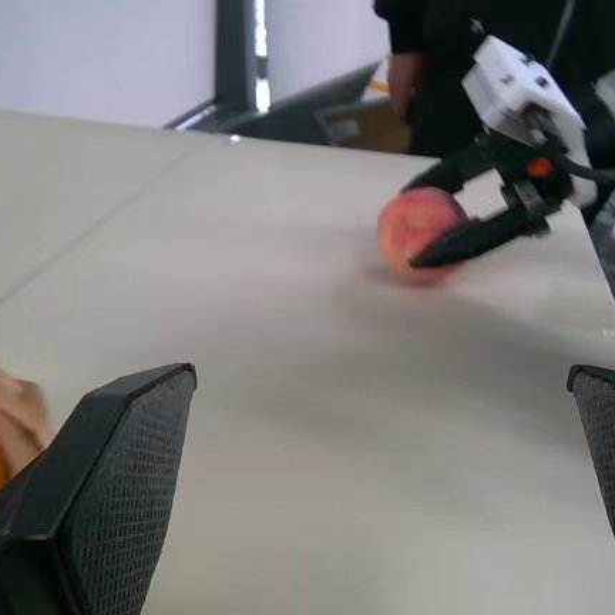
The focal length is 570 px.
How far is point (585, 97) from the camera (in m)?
0.329
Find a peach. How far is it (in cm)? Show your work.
Pixel: (417, 229)
Edges: (407, 279), (428, 189)
Size in pixels = √((428 - 407)² + (279 - 189)²) = 92 px
Real size ≈ 5.9 cm
Distance = focal length · real size / size in pixels = 570 · 5.9 / 92 = 36.6 cm
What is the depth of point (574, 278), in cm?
40.6
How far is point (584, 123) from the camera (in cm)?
31.9
